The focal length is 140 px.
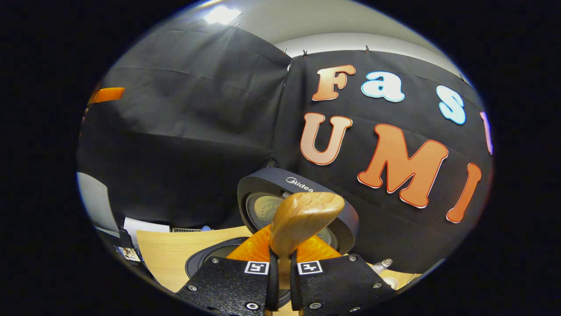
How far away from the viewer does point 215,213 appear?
1.066 meters

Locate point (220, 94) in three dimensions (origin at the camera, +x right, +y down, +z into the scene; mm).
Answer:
(-366, -450, 700)

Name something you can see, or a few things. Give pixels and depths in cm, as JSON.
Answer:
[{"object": "open rice cooker", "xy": [347, 219], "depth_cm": 11.7}]

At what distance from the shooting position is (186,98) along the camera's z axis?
556mm

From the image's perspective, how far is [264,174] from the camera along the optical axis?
0.539ft

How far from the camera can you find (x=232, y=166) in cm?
92.7

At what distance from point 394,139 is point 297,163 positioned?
559mm

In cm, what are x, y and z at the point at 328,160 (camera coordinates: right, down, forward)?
(23.3, -0.4, 67.4)

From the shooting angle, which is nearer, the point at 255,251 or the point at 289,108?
the point at 255,251

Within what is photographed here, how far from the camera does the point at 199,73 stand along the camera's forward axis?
1.767ft

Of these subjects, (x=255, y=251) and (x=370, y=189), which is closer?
(x=255, y=251)

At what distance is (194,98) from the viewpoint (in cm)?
59.3

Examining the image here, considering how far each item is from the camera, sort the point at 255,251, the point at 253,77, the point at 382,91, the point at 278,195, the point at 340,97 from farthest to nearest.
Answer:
the point at 253,77, the point at 340,97, the point at 382,91, the point at 278,195, the point at 255,251

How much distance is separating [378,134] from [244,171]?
86.1 cm

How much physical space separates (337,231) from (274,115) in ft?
3.183

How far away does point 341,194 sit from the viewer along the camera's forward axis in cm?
60.1

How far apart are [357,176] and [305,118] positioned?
48.5 centimetres

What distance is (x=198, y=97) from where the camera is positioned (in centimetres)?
60.9
